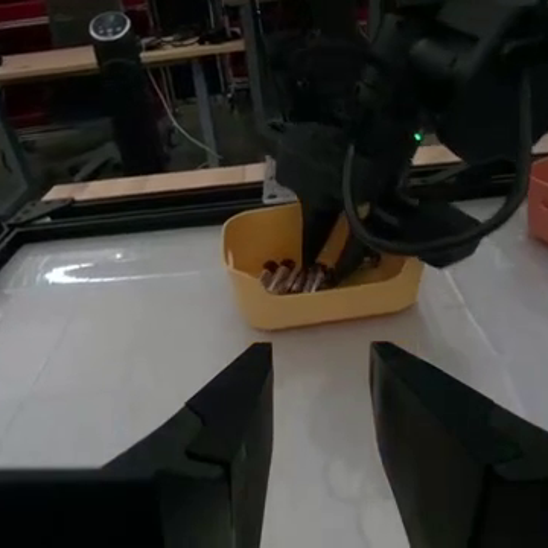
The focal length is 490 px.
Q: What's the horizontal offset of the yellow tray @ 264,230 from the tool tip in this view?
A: That's 2.1 centimeters left.
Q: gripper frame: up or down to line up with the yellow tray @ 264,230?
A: The gripper should go down.
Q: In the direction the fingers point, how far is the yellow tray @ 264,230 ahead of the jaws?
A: Approximately 31.5 centimeters.
